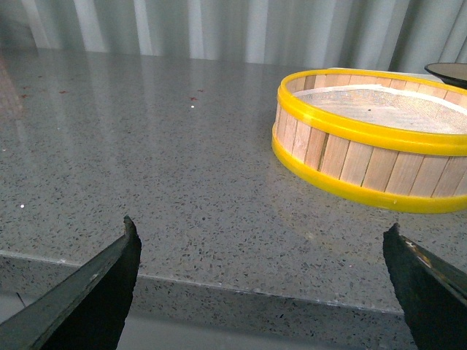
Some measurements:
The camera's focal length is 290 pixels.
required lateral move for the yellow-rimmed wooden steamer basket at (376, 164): right
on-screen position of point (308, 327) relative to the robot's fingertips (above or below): below
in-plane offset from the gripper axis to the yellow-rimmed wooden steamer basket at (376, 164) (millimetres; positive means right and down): (102, 32)
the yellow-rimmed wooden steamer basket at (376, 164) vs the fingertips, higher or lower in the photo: higher
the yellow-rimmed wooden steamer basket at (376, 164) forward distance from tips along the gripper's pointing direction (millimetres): 121
